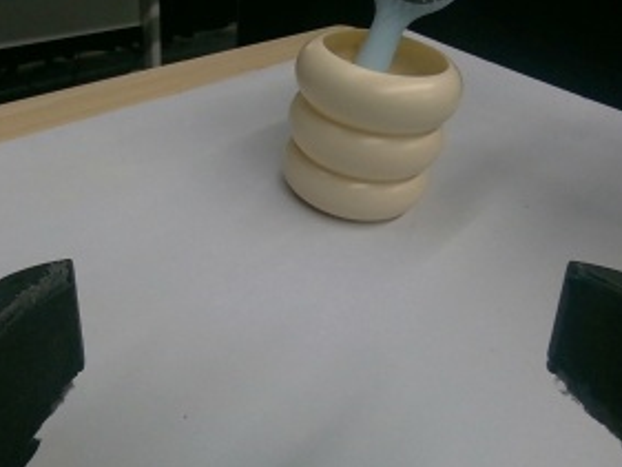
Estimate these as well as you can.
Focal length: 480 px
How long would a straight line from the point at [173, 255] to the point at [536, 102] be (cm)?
46.1
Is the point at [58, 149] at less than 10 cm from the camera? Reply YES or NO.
NO
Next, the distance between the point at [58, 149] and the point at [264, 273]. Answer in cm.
18.4
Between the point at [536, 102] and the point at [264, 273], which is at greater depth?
point at [536, 102]
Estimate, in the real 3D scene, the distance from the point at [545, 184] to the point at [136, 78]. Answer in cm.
40.0
